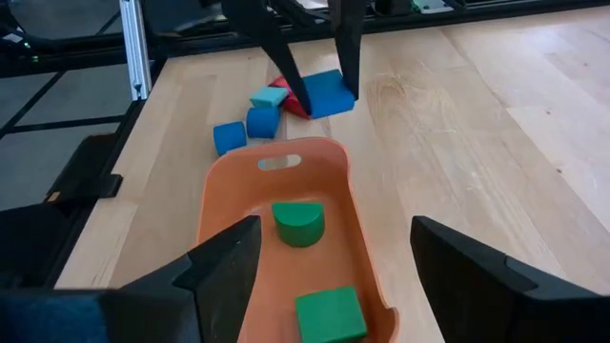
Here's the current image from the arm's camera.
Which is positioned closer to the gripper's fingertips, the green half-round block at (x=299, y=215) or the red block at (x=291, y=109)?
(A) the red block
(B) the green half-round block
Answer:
(B) the green half-round block
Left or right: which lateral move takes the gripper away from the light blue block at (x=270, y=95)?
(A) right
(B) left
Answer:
(A) right
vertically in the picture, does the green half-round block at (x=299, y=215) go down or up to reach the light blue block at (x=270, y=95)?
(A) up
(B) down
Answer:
(A) up
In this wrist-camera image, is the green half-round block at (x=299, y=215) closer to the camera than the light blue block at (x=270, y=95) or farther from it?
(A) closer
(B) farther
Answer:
(A) closer
